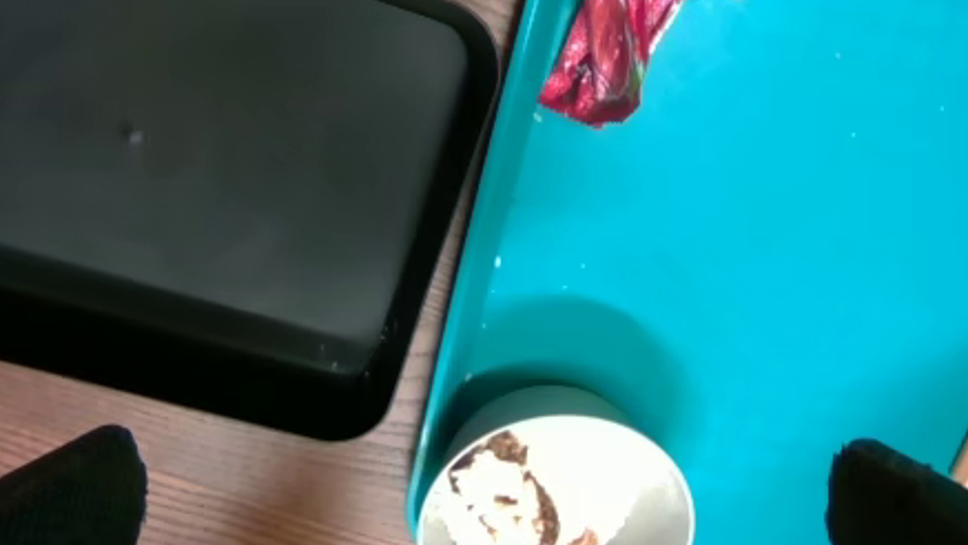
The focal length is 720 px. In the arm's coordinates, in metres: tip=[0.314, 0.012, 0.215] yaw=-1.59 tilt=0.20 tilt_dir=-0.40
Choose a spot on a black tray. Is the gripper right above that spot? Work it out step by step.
Black tray: pixel (136, 118)
Where the gripper would land: (448, 156)
Offset right in the image ~ -0.128 m
Offset up in the image ~ 0.017 m
Image right, in the arm's axes = (cos(yaw), sin(yaw)) = (cos(-1.59), sin(-1.59)) = (-0.019, -1.000)
Image up, in the arm's axes = (-sin(yaw), cos(yaw)) = (1.000, -0.019)
Move = offset right * image right + offset up * image up = -0.128 * (-0.019, -1.000) + 0.017 * (1.000, -0.019) = (0.019, 0.128) m
Goal = tip + move = (0.314, 0.012) + (0.019, 0.128) = (0.333, 0.140) m
Distance to move = sqrt(0.019**2 + 0.128**2) = 0.129 m
Lined up (within 0.02 m)? 0.129 >= 0.02, so no
